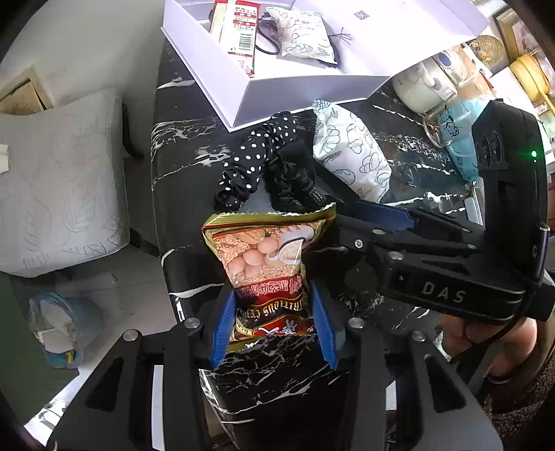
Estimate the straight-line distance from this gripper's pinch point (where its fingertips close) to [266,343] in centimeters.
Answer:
7.6

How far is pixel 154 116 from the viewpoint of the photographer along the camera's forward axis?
6.56 inches

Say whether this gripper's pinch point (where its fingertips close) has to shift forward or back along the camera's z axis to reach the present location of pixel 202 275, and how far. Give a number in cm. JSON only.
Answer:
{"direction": "forward", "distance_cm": 3.0}

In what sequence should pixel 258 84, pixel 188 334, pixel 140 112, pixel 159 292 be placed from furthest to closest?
pixel 159 292 → pixel 140 112 → pixel 258 84 → pixel 188 334

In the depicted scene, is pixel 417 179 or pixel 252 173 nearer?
pixel 252 173

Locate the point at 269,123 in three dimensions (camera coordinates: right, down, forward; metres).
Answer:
(-0.007, -0.093, 0.177)

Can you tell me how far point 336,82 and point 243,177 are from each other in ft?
0.49

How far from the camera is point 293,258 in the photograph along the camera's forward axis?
117 millimetres

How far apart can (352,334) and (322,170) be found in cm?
17.9

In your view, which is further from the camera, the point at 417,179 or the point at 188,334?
the point at 417,179

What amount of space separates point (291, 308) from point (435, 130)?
1.614 feet

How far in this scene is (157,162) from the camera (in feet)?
0.53

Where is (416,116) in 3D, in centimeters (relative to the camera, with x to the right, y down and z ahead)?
(31.1, -24.5, 35.6)

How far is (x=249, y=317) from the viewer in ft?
0.36

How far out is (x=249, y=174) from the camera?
165 mm

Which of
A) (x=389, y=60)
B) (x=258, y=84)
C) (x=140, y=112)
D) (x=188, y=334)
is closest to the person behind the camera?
(x=188, y=334)

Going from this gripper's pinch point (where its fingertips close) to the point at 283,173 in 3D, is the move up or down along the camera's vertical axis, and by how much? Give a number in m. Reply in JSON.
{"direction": "up", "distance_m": 0.080}

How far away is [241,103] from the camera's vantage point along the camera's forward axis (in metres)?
0.15

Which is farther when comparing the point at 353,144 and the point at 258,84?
the point at 353,144

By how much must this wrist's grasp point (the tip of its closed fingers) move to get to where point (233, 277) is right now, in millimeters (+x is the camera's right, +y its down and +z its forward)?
(-24, -7, -16)

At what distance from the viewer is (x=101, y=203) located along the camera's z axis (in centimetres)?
38.4

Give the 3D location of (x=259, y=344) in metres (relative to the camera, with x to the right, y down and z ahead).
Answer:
(-0.014, 0.101, 0.164)

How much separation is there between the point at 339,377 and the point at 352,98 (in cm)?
35.9

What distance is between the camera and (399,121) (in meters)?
0.32

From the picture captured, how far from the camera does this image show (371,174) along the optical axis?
188 millimetres

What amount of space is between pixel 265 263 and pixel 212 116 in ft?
0.52

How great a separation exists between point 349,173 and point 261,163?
8.5cm
